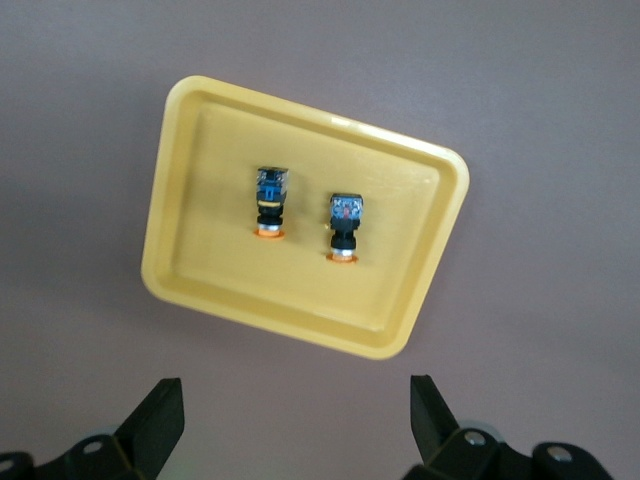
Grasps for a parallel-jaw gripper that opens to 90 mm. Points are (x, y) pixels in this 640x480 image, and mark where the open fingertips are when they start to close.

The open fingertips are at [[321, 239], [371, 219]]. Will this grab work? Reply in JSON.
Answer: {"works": true}

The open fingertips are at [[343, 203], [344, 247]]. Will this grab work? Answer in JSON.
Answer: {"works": false, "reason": "too_narrow"}

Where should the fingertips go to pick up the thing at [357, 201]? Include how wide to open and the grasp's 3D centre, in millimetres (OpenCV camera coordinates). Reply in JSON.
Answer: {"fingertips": [[321, 223], [366, 228]], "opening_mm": 52, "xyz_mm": [25, -18, 447]}

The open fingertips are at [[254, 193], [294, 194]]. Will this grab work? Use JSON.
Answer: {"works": true}

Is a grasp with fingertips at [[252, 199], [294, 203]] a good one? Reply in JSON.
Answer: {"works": true}

